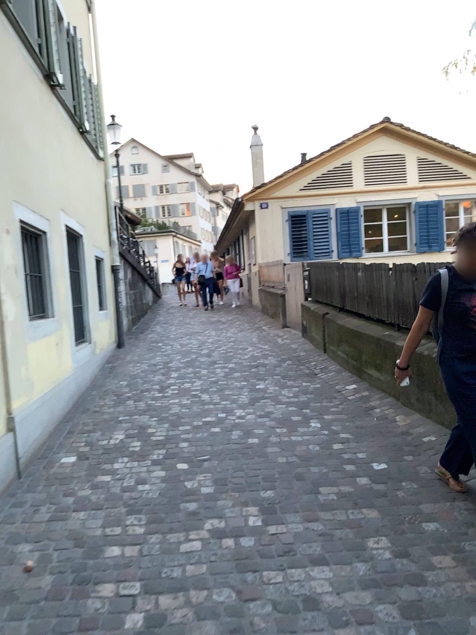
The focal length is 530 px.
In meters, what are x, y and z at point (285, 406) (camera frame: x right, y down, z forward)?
(0.45, 0.89, 4.90)

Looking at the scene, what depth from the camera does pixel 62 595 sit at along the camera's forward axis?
2.19 m

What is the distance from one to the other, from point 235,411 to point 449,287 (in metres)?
2.54

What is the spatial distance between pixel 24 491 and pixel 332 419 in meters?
2.45

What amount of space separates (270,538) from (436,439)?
174cm

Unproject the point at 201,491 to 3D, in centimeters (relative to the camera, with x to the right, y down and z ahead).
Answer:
(-21, 107, 313)

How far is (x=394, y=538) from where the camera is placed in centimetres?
259

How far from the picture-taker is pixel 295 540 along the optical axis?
2.58 meters

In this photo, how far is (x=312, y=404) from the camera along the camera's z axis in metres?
4.95

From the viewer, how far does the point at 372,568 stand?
2.35 meters

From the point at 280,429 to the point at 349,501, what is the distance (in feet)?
4.31

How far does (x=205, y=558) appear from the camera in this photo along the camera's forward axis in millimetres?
2445

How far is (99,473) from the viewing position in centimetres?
343

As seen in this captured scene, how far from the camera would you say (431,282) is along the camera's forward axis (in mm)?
2863

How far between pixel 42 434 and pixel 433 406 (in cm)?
301

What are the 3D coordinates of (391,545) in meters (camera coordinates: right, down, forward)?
(0.74, 1.12, 2.52)

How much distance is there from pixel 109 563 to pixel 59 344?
2.73 m

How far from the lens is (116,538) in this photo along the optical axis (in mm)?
2635
